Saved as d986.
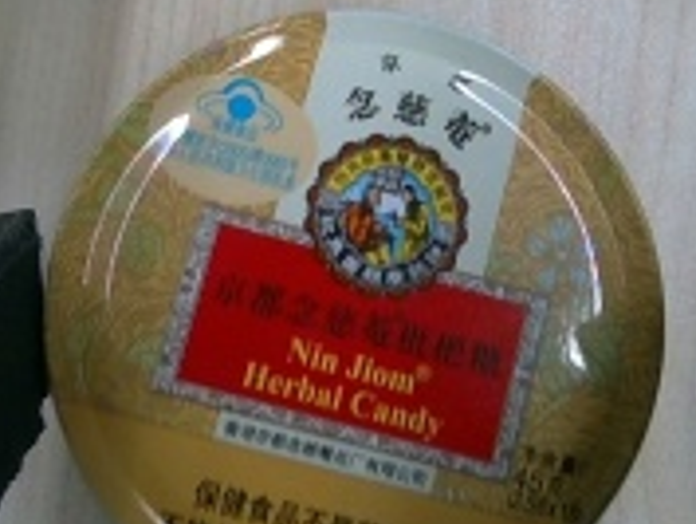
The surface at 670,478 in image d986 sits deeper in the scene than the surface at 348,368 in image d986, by 3 centimeters.
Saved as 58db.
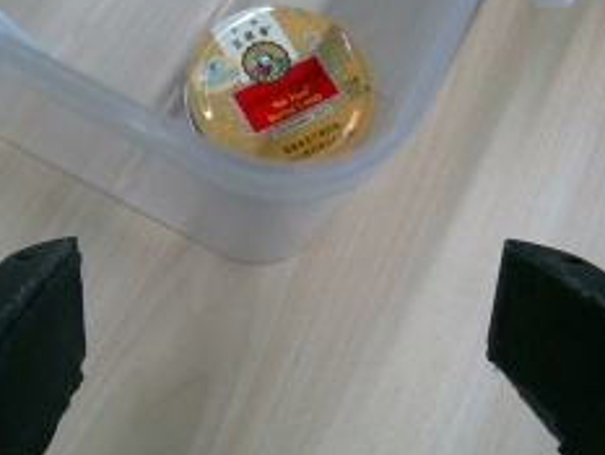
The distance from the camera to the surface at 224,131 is 20 centimeters.
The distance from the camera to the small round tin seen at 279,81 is 21 centimeters.
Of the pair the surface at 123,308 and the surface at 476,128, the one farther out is the surface at 476,128.
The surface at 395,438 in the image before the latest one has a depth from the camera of 10 centimeters.
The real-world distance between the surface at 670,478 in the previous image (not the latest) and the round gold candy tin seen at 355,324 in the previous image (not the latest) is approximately 6 centimeters.
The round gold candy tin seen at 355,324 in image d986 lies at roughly 10 centimeters from the camera.
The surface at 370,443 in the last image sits 20 centimeters from the camera.
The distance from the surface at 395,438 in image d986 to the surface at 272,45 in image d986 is 5 centimeters.
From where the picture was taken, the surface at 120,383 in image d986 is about 9 centimeters away.
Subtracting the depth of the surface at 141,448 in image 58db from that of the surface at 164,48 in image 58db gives 5 centimeters.
